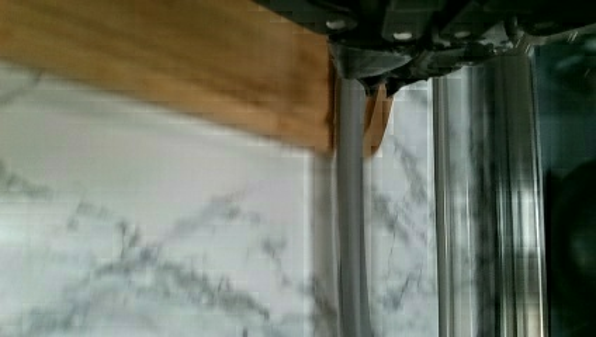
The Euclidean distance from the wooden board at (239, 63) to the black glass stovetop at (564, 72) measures 35 cm.
